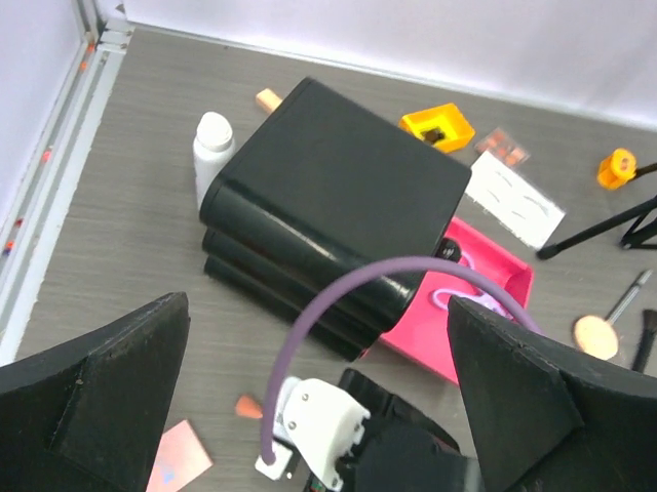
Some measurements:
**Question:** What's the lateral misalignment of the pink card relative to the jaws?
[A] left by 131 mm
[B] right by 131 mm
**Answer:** A

